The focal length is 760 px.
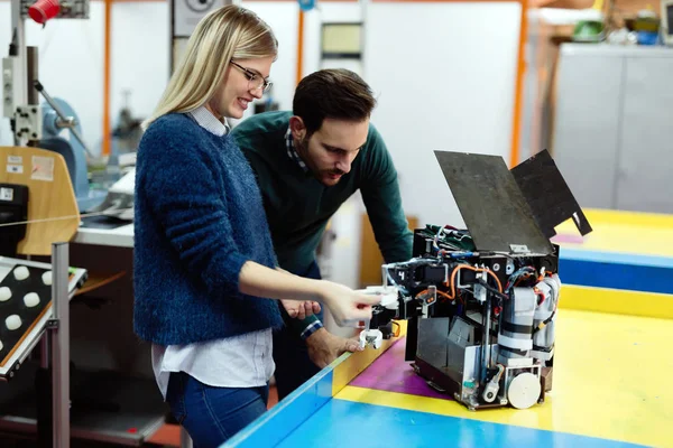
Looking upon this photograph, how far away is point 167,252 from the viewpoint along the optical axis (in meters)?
1.26

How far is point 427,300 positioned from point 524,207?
0.28 m

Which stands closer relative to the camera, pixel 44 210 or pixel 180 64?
pixel 180 64

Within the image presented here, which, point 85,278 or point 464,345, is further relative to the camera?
point 85,278

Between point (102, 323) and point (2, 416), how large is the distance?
1.80 ft

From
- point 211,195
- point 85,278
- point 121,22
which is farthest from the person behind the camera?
point 121,22

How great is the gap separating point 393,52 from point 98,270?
3.69 metres

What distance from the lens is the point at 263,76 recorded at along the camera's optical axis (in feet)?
4.33

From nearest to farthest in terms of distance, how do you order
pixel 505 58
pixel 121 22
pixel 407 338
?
1. pixel 407 338
2. pixel 505 58
3. pixel 121 22

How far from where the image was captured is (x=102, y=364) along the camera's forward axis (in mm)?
3271

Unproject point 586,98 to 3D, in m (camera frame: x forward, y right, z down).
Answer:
(5.63, 1.85, -0.93)

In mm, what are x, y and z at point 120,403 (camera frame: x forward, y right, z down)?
(2961, -841, 701)

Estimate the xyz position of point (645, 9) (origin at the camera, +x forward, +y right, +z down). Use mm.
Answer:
(6152, 2499, -1737)

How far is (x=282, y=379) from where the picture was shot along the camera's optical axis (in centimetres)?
188

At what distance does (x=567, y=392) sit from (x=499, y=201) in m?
0.40

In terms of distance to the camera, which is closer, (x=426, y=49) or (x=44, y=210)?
(x=44, y=210)

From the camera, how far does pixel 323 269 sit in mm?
3762

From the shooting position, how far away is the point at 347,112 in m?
1.45

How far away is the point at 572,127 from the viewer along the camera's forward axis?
18.6ft

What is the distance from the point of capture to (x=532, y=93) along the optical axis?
6.05m

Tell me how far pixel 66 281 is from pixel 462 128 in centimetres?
431

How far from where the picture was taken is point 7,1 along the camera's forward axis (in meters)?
6.75

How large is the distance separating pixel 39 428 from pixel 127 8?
556cm
